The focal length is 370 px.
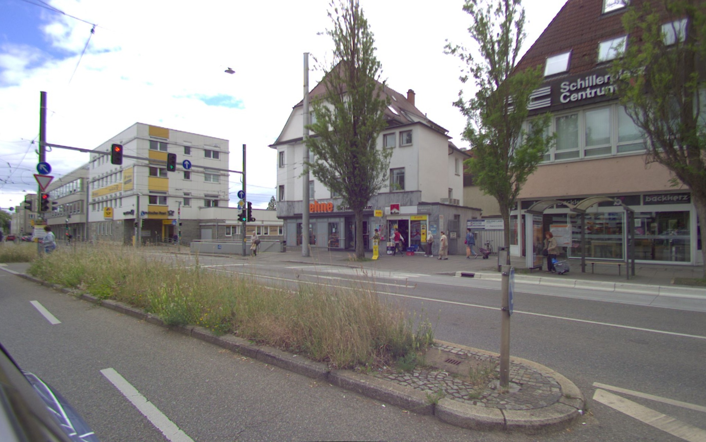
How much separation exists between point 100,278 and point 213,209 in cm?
4167

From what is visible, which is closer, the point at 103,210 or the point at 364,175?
the point at 364,175

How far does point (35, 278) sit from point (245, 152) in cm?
1657

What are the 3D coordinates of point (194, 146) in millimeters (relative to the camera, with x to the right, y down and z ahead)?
(-21075, -9752, 50604)

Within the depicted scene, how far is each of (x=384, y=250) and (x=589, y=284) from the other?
1473 cm

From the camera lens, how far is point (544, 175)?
18.2 m

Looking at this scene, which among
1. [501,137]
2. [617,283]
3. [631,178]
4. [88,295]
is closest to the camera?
[88,295]

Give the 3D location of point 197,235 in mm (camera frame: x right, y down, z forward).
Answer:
(-20685, 2165, 50663)

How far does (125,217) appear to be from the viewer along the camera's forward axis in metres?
47.7

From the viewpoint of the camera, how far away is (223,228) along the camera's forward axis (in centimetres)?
4934

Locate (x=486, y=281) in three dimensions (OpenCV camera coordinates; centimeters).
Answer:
(483, 208, 1273)

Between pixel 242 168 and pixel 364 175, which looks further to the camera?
pixel 242 168

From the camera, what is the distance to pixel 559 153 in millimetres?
17966

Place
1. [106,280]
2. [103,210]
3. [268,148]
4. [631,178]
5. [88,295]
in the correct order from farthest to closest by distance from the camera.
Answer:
[103,210] → [268,148] → [631,178] → [106,280] → [88,295]

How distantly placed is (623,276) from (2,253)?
2769 centimetres

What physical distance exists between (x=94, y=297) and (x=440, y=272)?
12261mm

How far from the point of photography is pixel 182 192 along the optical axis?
49.2 m

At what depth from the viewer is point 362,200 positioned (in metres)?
20.3

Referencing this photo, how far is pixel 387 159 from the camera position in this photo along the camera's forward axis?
20217mm

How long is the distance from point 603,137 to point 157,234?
51.9m

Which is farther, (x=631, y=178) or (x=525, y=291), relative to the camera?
(x=631, y=178)

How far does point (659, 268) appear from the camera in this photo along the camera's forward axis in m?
15.9

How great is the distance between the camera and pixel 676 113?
11.1 metres
